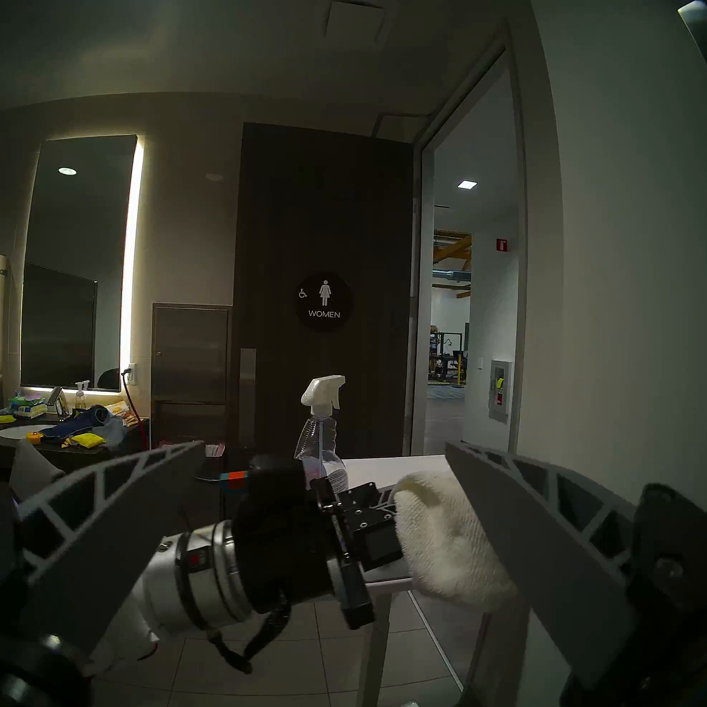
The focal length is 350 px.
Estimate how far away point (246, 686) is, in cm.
113.5
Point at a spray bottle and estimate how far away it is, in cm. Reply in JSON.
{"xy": [314, 450], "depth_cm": 51.8}
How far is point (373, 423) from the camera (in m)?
1.84
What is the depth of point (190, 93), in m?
1.69
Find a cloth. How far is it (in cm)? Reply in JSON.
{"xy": [451, 559], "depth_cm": 19.5}
